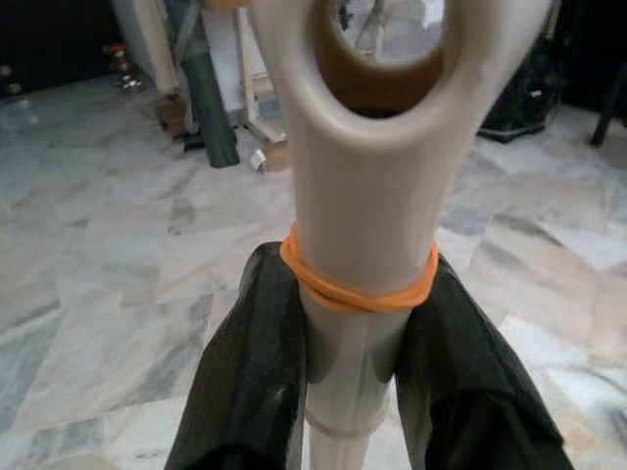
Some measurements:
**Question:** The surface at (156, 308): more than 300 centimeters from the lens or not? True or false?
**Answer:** false

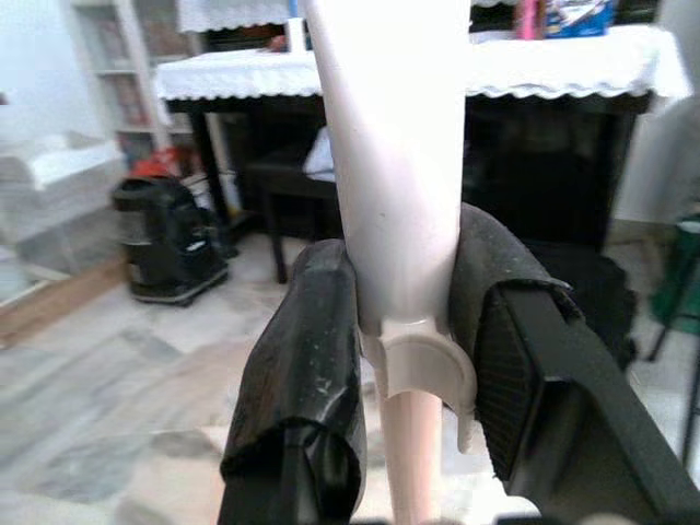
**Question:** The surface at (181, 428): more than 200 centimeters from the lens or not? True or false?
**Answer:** false

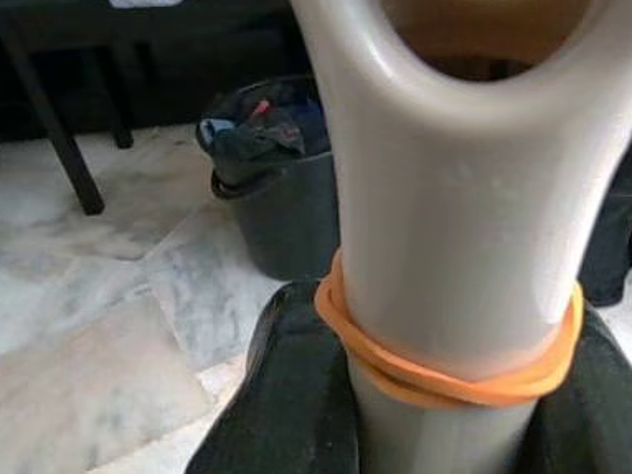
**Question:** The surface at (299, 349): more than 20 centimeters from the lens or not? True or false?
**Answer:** false

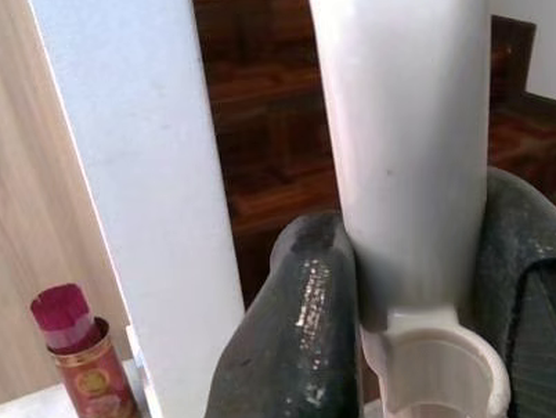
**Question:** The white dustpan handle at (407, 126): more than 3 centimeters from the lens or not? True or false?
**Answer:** true

